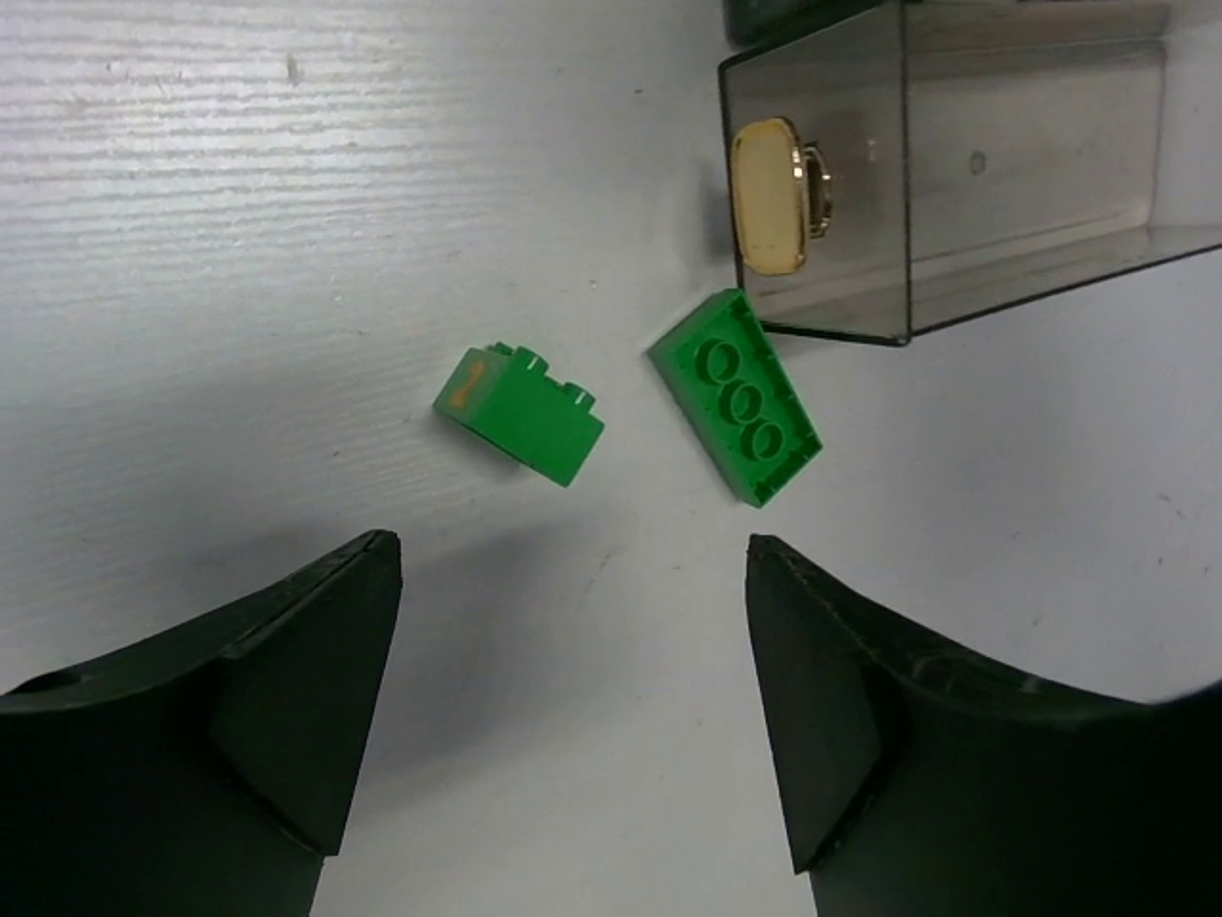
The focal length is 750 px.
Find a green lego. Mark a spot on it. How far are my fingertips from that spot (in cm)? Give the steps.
Where the fingertips would meet: at (569, 550), depth ≈ 14.9 cm
Green lego: at (718, 363), depth ≈ 23.1 cm
Ahead = object depth - fingertip depth = 23.1 - 14.9 = 8.2 cm
Right of the fingertips ≈ 4.3 cm
Down from the fingertips ≈ -4.8 cm
Total distance = sqrt(ahead^2 + right^2 + down^2) = sqrt(8.2^2 + 4.3^2 + (-4.8)^2) = 10.4 cm
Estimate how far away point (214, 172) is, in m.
0.168
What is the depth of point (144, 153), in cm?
16.1
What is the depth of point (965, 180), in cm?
27.1
